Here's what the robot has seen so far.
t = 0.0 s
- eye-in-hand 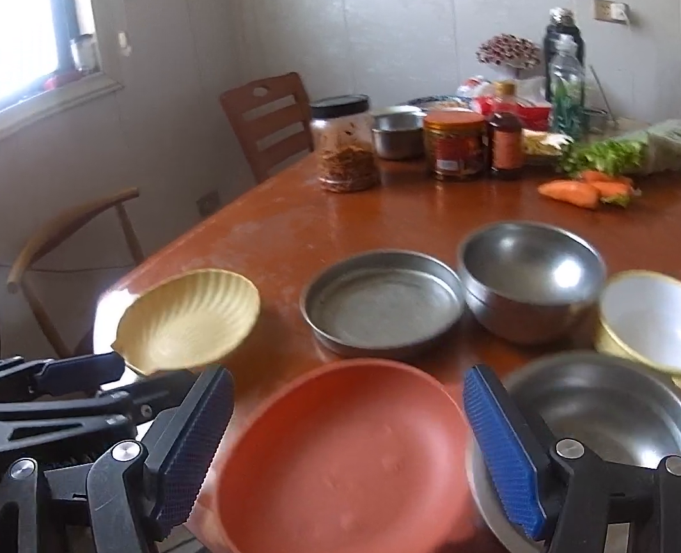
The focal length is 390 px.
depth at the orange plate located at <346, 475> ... 8.4 in
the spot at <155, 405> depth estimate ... 5.8 in
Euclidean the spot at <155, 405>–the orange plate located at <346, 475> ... 4.8 in
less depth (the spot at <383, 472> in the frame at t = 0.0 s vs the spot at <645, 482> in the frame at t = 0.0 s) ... the spot at <645, 482> in the frame at t = 0.0 s
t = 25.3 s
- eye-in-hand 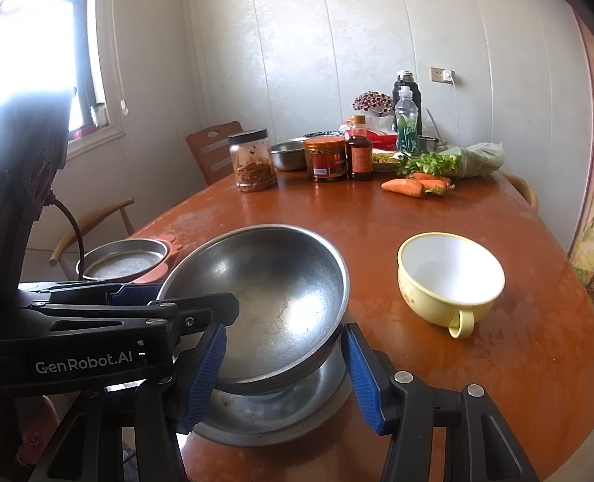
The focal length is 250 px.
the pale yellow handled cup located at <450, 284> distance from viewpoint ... 9.5 in
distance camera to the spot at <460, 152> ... 19.7 in
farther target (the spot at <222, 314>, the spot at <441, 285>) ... the spot at <441, 285>
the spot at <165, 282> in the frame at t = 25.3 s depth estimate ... 6.0 in
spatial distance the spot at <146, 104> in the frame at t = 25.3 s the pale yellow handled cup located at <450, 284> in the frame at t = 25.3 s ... 57.3 in
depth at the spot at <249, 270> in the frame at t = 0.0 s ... 17.3 in
